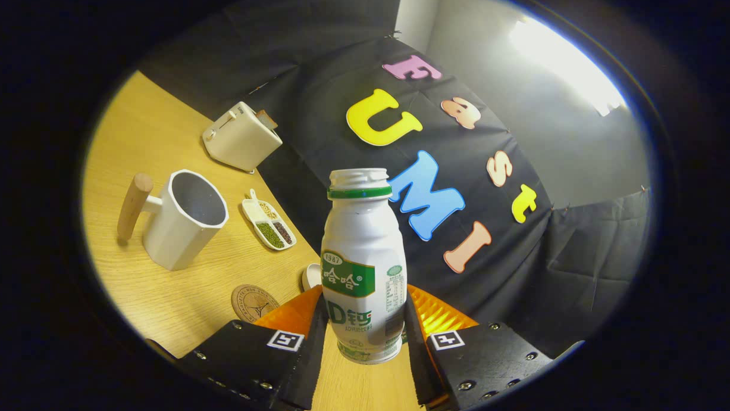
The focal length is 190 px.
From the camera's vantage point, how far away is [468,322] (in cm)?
7.6

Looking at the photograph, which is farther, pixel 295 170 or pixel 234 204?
pixel 295 170

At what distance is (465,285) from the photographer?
0.821 metres

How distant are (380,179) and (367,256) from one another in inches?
1.81

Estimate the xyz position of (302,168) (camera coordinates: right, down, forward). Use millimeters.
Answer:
(-284, -194, 841)

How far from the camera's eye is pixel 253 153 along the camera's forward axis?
65.1 cm

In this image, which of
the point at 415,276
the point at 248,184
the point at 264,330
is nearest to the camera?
the point at 264,330

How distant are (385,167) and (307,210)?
407 millimetres

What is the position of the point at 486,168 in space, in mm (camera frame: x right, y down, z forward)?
(634, -228, 866)

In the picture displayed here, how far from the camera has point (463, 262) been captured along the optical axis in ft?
2.738

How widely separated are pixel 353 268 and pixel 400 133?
913mm

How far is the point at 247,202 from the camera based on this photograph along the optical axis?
47.1 cm

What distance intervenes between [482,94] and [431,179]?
81.1 cm

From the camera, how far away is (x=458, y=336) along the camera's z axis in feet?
0.196

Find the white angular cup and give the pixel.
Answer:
[182,217]

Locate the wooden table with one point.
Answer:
(162, 298)

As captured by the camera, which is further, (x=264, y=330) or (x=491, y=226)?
(x=491, y=226)

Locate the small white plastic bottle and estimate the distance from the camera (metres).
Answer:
[363, 262], 0.093 metres

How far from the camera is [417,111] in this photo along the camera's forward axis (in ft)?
2.938

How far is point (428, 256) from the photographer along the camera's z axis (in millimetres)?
832
